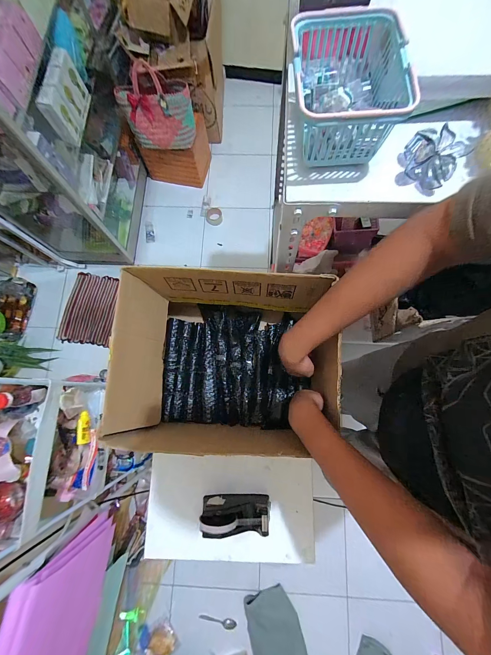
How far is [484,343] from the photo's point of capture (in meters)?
0.281

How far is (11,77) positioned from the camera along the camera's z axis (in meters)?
0.721

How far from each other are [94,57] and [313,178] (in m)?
1.389

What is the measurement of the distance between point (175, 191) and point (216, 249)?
416 millimetres

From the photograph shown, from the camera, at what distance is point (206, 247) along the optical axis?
5.104ft

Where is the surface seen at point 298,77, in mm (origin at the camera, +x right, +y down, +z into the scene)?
(58, -276, 292)

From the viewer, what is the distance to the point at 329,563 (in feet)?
3.999

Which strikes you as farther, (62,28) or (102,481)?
(62,28)

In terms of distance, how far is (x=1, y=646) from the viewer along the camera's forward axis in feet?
2.119

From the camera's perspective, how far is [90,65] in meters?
1.106

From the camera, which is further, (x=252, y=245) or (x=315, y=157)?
(x=252, y=245)

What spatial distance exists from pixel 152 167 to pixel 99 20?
0.534 metres

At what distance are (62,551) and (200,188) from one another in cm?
166.6

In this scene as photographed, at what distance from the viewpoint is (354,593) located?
3.716 feet

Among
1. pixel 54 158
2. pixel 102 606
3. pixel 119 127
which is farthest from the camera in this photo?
pixel 119 127

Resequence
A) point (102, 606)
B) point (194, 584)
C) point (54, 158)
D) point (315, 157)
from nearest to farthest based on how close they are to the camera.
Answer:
point (315, 157), point (54, 158), point (102, 606), point (194, 584)

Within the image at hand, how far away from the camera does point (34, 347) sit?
55.74 inches

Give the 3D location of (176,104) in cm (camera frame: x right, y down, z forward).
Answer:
(-30.9, -98.5, 117.1)

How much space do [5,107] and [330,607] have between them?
6.935 feet

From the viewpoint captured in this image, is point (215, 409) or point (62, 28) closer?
point (215, 409)

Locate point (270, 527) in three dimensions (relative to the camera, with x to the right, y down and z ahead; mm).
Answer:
(60, 486, 618)

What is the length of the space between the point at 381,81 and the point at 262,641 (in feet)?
5.946

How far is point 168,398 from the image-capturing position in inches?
25.04
